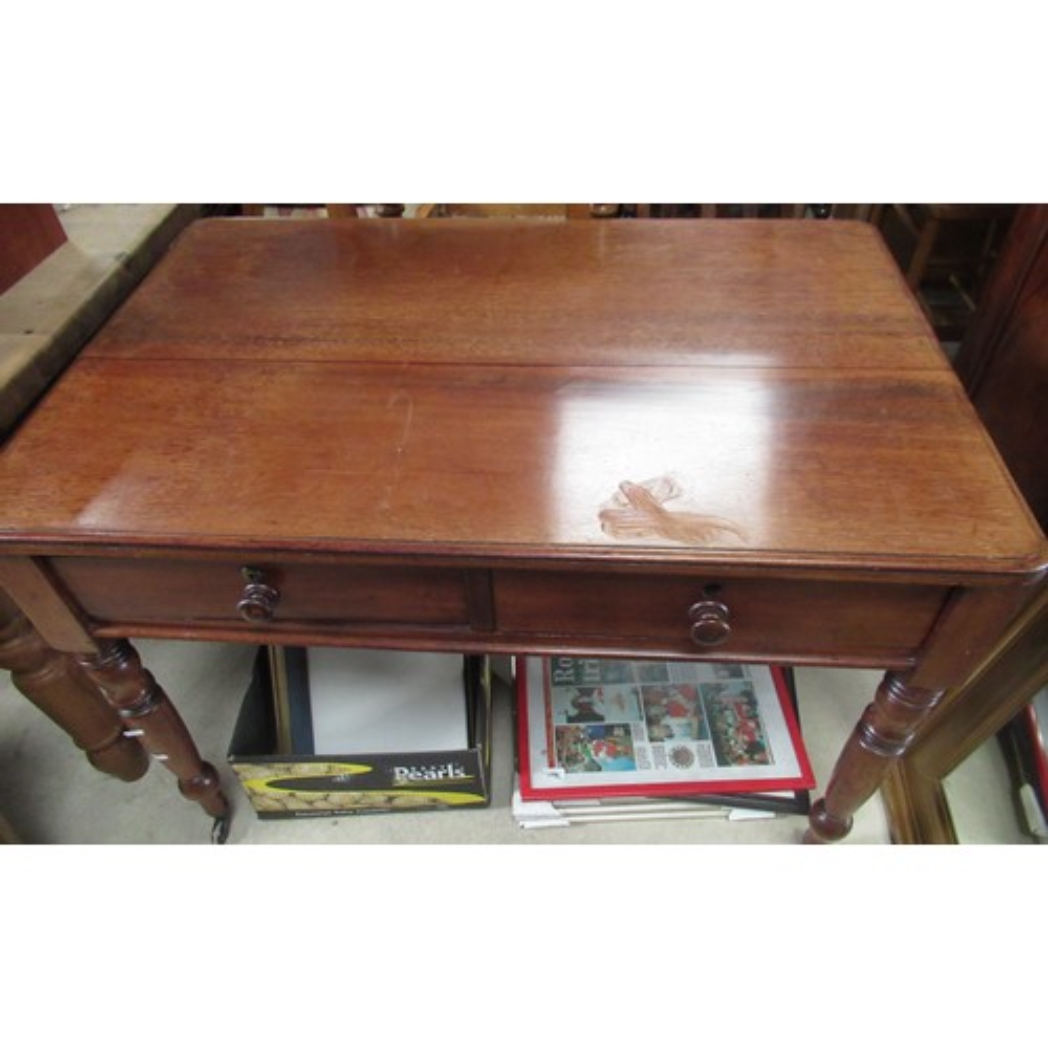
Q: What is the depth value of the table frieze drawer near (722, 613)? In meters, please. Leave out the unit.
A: 1.052
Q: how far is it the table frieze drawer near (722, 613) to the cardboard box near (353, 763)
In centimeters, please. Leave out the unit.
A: 57.6
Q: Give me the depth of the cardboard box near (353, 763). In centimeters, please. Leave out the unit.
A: 137.0
